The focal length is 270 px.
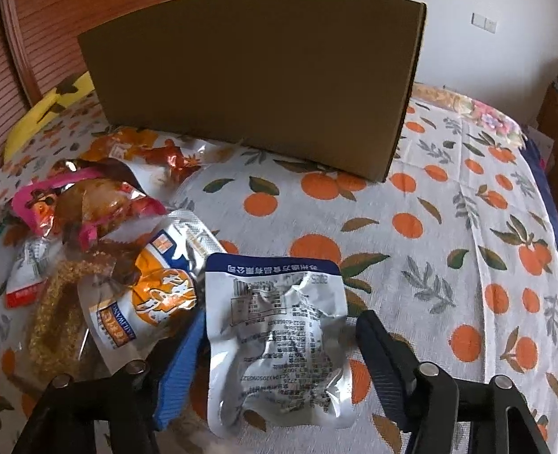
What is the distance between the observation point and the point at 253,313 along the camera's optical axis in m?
0.11

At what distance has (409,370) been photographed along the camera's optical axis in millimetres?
69

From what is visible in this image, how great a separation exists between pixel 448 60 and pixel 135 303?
2.04m

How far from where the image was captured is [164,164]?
0.575 feet

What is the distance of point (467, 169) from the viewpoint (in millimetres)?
195

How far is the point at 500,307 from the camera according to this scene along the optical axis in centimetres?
11.6

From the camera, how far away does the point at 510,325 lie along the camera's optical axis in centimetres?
10.9

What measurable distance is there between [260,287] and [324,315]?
30mm

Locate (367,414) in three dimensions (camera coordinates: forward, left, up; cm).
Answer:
(9.3, -3.8, -8.0)

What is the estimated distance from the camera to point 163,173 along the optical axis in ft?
0.57

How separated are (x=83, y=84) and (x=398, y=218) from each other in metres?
0.74

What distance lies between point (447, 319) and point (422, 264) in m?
0.04

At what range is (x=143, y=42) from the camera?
159 mm

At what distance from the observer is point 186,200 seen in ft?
0.58

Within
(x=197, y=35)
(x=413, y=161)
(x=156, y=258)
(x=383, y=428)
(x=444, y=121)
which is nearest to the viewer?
(x=383, y=428)

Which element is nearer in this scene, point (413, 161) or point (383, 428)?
point (383, 428)

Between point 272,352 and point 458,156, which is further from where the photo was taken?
point 458,156

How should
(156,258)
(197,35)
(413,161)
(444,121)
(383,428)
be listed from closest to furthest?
(383,428) < (156,258) < (197,35) < (413,161) < (444,121)

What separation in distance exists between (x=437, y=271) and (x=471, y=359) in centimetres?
5.4

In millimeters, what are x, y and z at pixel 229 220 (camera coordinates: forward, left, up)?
(163, 30, 4)

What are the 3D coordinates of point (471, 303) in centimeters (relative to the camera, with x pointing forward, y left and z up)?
(12.1, -10.8, -4.1)

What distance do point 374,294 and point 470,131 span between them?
0.25 meters

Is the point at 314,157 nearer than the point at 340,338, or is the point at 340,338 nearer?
the point at 340,338
